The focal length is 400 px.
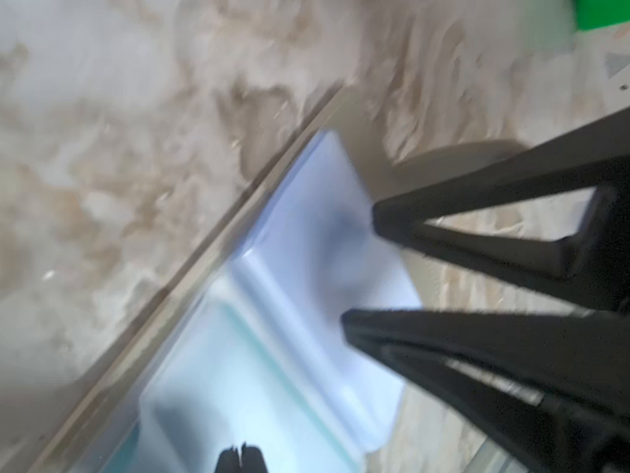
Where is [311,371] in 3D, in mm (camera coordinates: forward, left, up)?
(137, 2, -42)

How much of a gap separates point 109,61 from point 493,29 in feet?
0.848

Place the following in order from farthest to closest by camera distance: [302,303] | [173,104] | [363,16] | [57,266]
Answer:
[363,16], [302,303], [173,104], [57,266]

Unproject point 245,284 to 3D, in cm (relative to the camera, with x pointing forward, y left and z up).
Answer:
(11.8, 2.2, -1.4)

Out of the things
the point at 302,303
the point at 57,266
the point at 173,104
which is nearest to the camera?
the point at 57,266

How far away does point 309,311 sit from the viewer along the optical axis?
134mm

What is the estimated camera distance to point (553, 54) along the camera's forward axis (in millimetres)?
381

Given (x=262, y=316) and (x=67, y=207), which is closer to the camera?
(x=67, y=207)

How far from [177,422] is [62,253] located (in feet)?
0.167

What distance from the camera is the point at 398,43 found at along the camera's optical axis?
19.4 cm

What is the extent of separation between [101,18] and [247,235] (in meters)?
0.064

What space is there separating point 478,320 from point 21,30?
11.9 centimetres

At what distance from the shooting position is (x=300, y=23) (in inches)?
5.68

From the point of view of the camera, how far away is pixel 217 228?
0.115 meters

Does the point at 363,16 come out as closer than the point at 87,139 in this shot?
No

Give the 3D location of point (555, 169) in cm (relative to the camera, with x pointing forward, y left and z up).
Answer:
(12.1, -6.1, 1.6)

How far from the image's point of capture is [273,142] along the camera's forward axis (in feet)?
0.435

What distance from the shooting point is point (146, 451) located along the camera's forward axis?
9.5cm

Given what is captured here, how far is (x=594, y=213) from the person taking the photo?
5.06 inches

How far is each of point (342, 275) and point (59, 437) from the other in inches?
3.87

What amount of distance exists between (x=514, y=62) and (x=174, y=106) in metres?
0.275

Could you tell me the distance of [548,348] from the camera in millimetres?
94

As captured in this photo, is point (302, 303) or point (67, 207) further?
point (302, 303)
